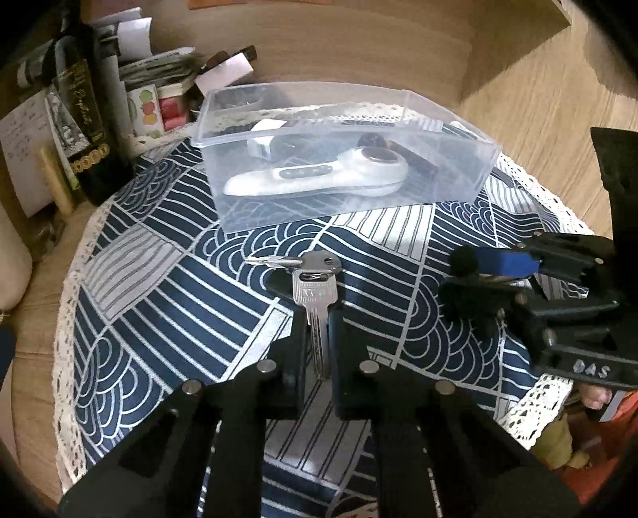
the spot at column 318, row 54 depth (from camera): 11 inches.
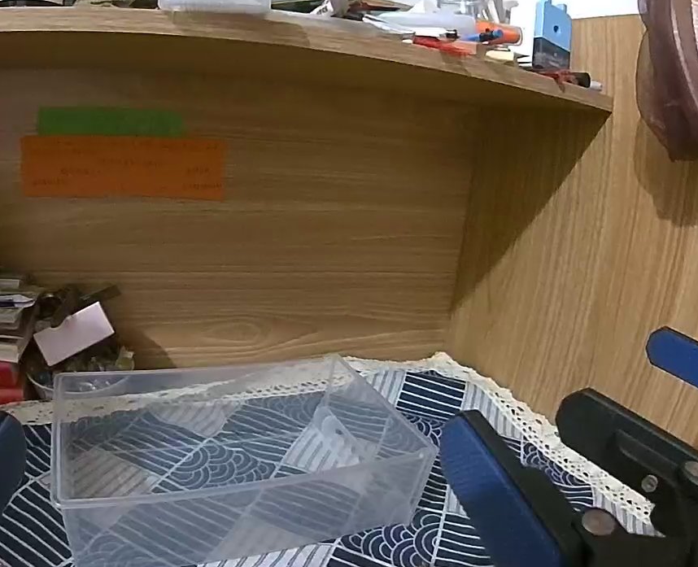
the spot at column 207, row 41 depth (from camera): 10 inches.
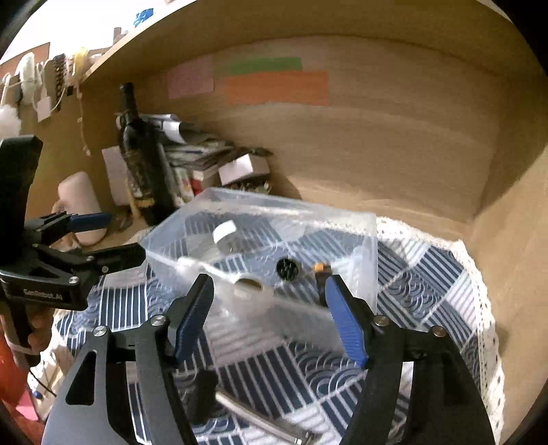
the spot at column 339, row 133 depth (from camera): 13 inches.
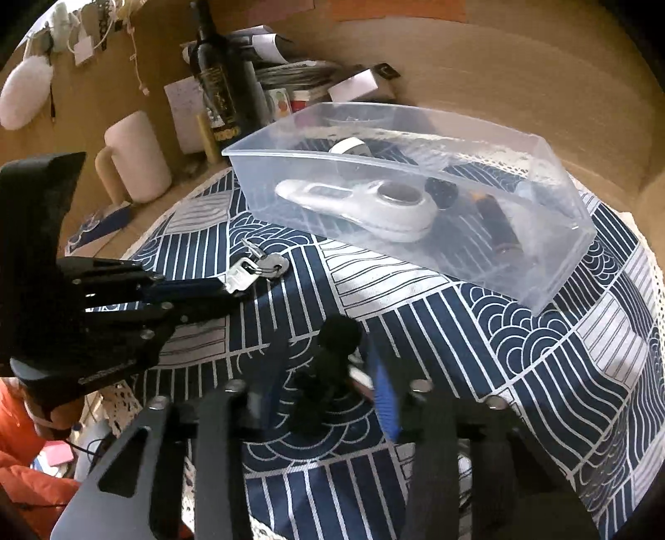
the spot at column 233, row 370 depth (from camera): 5 inches.
